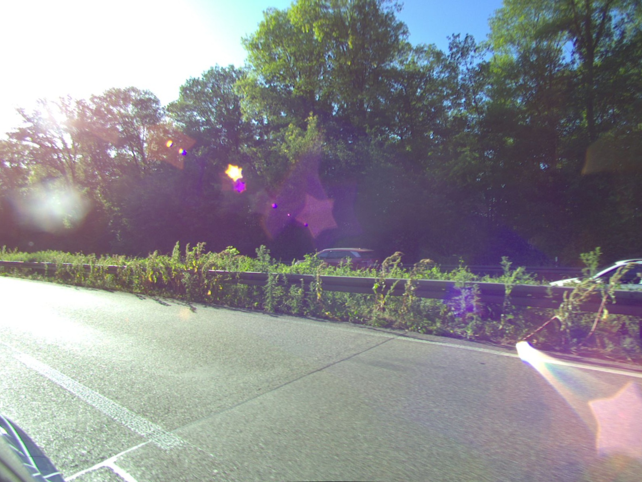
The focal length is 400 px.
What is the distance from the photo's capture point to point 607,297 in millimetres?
4774

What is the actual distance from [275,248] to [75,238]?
3570cm

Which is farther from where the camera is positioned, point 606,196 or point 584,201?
point 584,201

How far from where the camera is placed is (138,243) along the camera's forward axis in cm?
4881

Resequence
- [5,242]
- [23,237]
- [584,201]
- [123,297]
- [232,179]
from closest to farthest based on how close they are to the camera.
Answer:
[123,297]
[584,201]
[232,179]
[23,237]
[5,242]

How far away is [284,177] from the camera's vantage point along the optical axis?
32231 millimetres

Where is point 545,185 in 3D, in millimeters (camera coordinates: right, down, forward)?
(14156, -3368, 24655)

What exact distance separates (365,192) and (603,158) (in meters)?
14.5

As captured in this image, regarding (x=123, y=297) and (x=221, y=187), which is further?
(x=221, y=187)

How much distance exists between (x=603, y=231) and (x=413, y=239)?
1099cm

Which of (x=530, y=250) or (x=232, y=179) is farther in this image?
(x=232, y=179)

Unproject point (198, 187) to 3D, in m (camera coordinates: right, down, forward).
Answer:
(-12.25, -5.24, 40.87)

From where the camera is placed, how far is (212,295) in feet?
33.9

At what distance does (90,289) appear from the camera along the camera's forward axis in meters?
14.8

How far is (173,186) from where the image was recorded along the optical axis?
1701 inches

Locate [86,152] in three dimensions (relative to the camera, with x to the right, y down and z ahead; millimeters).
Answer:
(-42544, -15572, 74626)

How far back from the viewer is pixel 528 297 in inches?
220

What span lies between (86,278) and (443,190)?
66.4 feet

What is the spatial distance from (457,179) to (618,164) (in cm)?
848

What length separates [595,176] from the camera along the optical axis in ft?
76.2

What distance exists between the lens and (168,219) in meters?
43.4

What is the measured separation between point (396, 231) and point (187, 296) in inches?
769

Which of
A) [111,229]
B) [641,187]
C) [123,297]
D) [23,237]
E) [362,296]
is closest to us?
[362,296]
